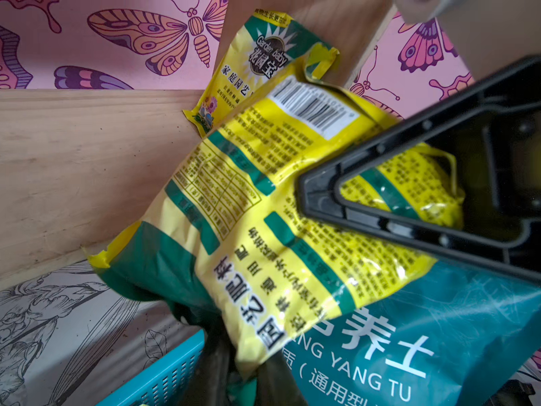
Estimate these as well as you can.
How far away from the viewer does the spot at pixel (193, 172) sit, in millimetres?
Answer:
94 mm.
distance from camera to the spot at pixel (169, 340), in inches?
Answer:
2.9 in.
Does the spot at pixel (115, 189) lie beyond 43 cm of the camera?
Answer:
Nope.
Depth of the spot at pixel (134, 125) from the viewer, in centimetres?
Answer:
23.5 cm.
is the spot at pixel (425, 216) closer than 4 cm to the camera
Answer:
Nope.
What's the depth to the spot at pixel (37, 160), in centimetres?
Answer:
16.3 cm.
